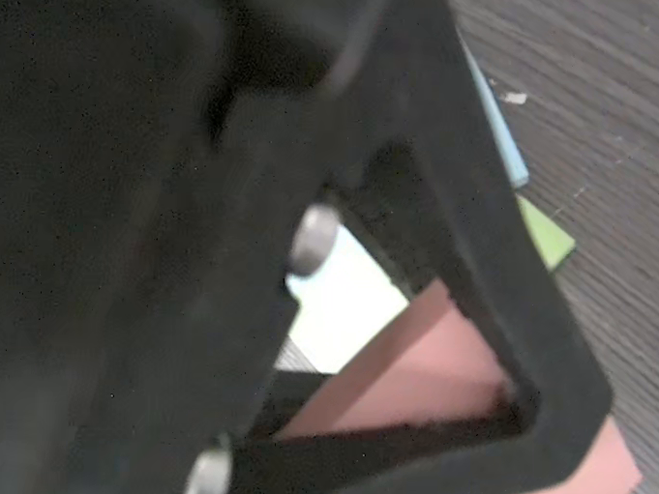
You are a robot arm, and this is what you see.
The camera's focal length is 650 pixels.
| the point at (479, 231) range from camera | 6.6 cm |
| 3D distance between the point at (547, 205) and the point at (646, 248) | 2.8 cm |
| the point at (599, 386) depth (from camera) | 9.2 cm |
